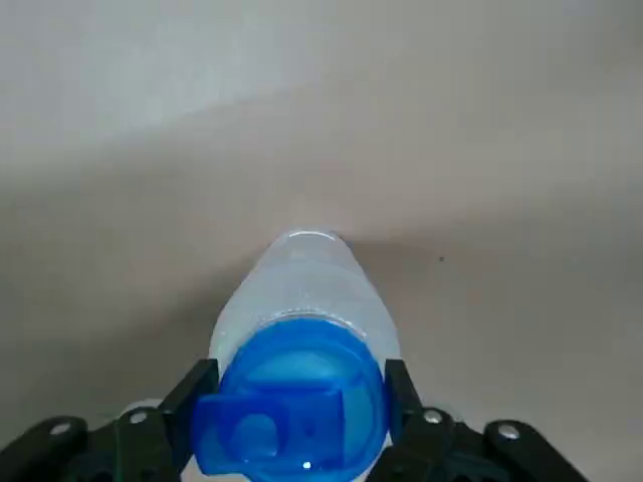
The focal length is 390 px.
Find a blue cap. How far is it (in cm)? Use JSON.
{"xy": [295, 412], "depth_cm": 12.5}
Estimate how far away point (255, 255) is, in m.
0.376
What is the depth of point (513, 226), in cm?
36.1
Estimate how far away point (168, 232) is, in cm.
37.2
